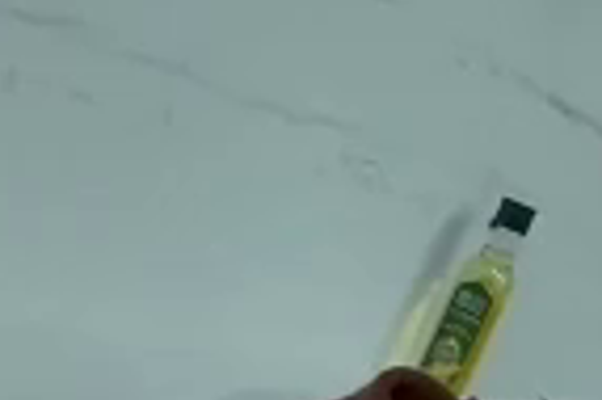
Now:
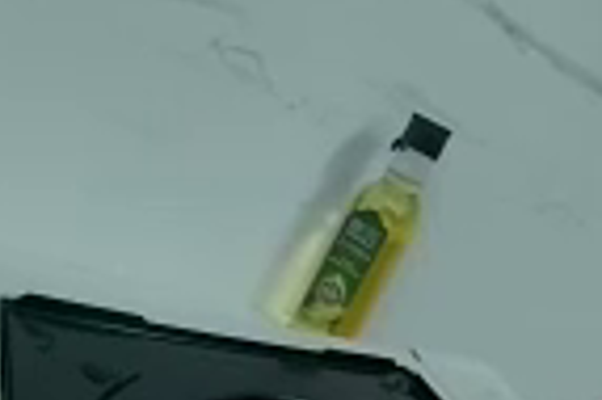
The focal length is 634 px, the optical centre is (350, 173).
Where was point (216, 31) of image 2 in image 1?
[348, 150]
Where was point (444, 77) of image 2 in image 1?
[517, 160]
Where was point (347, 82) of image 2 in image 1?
[440, 172]
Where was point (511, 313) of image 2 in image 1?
[572, 346]
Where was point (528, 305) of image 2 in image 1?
[585, 337]
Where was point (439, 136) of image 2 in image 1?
[525, 215]
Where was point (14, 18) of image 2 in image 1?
[190, 160]
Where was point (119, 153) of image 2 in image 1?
[274, 260]
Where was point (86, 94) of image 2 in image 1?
[248, 216]
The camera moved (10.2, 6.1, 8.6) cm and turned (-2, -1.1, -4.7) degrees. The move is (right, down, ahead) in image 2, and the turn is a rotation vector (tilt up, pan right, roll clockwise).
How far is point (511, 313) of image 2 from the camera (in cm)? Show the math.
Match in image 1: (572, 346)
Lens distortion: too large to triangulate
Depth ≈ 69.6 cm
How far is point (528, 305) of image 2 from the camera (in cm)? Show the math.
Match in image 1: (585, 337)
Lens distortion: too large to triangulate
Depth ≈ 70.5 cm
